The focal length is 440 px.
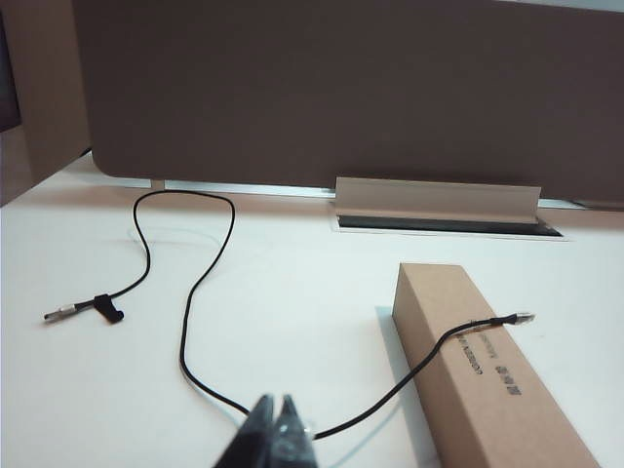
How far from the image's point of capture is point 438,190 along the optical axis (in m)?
0.777

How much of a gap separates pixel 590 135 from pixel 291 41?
544mm

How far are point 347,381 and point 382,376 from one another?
0.033 m

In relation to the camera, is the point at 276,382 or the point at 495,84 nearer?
the point at 276,382

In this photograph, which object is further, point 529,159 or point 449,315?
point 529,159

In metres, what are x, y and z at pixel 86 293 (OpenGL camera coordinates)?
(-0.254, -0.064, -0.482)

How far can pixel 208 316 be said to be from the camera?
1.510 ft

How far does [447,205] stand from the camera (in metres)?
0.787

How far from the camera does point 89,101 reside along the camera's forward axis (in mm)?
722

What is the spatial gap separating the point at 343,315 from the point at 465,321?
0.481 ft

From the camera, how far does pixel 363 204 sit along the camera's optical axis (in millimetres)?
778

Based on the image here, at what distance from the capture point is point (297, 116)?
739 mm

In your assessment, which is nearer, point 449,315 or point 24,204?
point 449,315

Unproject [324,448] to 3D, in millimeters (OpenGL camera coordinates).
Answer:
(3, -156, -324)

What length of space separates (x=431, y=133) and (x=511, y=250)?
24.0cm

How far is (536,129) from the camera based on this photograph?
0.772 metres

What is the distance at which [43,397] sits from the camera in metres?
0.348

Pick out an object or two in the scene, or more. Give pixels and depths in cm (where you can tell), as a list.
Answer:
- charging cable [182,341]
- white table [292,283]: 53.3 cm
- cardboard box [487,381]: 30.6 cm
